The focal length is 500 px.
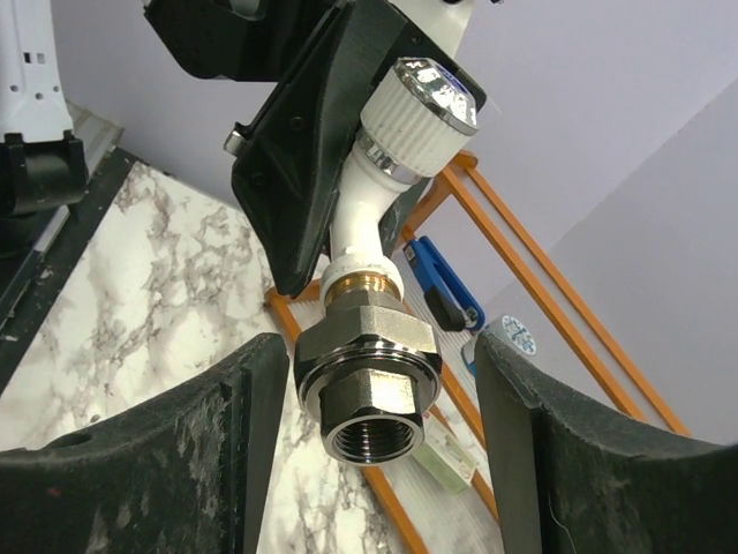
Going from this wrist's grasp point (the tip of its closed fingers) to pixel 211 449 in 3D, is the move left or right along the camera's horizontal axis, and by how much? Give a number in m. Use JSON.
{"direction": "left", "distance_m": 0.031}

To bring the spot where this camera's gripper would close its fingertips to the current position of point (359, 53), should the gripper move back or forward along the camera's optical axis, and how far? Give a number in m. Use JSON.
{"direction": "forward", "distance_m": 0.045}

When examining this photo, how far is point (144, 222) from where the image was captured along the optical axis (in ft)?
2.175

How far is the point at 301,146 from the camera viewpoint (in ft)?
0.689

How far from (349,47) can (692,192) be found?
0.769 m

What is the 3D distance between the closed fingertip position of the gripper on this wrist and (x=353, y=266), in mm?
25

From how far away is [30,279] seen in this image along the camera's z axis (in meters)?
0.525

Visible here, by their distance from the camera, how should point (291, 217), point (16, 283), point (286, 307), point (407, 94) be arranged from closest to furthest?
point (407, 94) < point (291, 217) < point (16, 283) < point (286, 307)

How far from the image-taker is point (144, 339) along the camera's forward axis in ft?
1.814

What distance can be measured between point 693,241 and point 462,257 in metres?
0.391

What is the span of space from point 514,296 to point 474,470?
0.440 m

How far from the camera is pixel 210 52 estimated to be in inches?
11.96

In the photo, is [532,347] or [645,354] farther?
[645,354]

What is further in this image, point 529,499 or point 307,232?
point 307,232

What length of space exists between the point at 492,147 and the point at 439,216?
155mm

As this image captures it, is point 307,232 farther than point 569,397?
Yes

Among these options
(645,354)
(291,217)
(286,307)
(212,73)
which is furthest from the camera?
(645,354)

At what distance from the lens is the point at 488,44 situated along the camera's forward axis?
0.700 m

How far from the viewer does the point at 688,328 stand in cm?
68.9

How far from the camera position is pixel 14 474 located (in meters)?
0.046

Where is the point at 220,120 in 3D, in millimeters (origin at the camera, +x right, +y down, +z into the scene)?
(-217, -231, 750)

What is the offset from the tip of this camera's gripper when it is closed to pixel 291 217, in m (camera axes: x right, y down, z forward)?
(-0.032, -0.042, 0.043)

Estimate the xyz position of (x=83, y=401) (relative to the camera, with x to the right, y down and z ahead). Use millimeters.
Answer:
(-264, 115, 474)

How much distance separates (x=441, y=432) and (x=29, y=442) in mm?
449

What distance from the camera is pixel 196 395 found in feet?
0.319

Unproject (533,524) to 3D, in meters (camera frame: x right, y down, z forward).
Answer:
(0.027, 0.040, 0.080)

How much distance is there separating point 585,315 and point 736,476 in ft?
1.935
